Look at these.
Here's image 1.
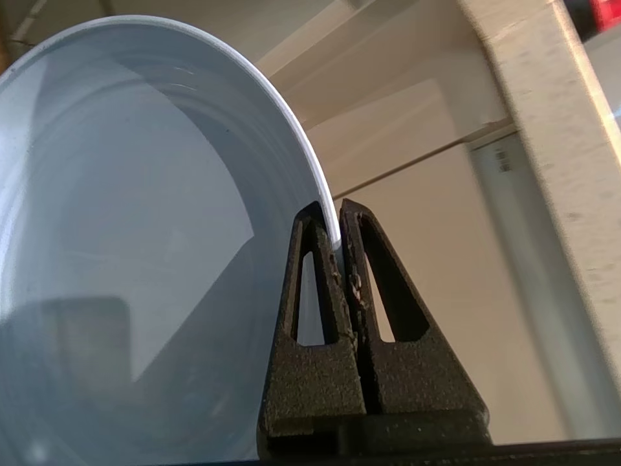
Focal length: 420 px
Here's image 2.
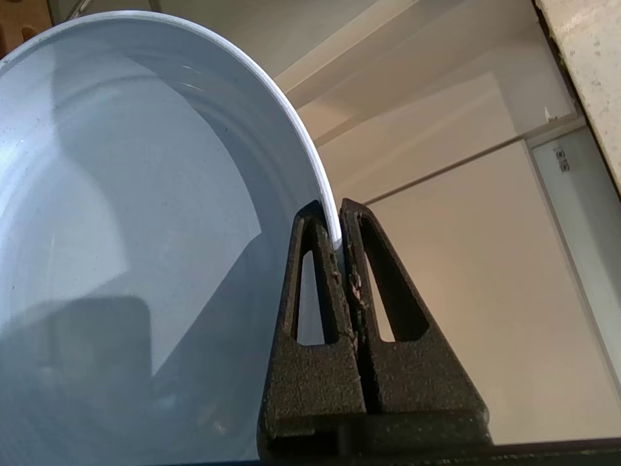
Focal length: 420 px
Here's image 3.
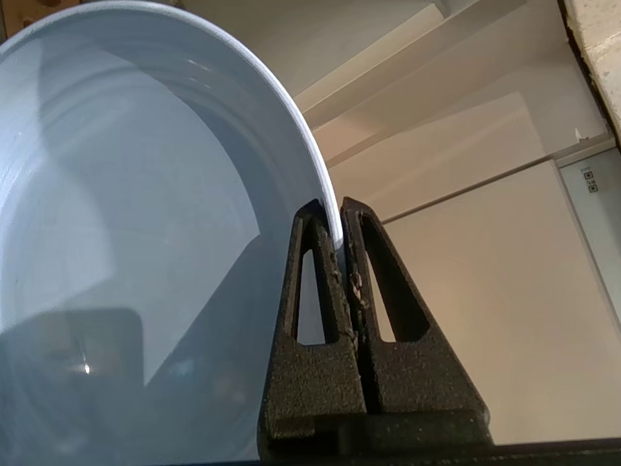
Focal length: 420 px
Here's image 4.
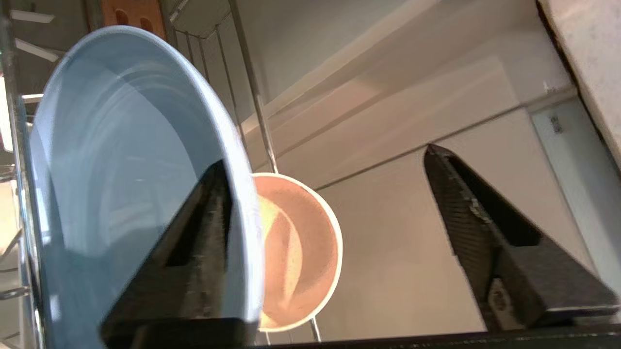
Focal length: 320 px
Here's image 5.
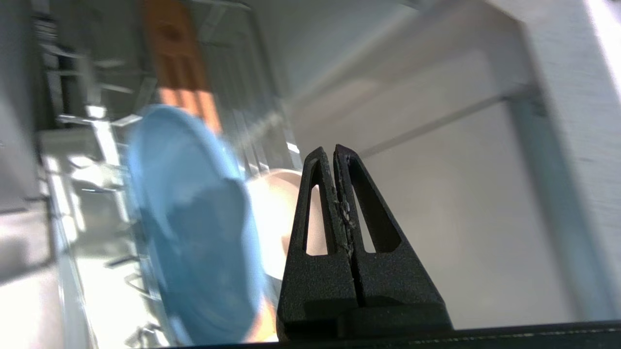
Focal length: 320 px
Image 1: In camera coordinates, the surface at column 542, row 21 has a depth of 0.249 m.
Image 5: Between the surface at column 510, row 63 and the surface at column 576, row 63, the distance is 0.058 m.
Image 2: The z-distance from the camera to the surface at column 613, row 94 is 0.230 m.
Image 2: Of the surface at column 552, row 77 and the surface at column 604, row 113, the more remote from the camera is the surface at column 552, row 77.
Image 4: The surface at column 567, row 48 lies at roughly 0.226 m from the camera.
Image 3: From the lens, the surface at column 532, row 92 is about 0.282 m away.
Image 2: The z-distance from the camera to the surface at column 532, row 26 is 0.274 m.
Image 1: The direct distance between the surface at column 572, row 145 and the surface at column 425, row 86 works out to 0.111 m.
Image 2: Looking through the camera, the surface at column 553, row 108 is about 0.267 m away.
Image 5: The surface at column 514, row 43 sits 0.282 m from the camera.
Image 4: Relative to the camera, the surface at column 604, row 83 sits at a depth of 0.207 m.
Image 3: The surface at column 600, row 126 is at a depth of 0.259 m.
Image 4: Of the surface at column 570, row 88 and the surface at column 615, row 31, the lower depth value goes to the surface at column 615, row 31.
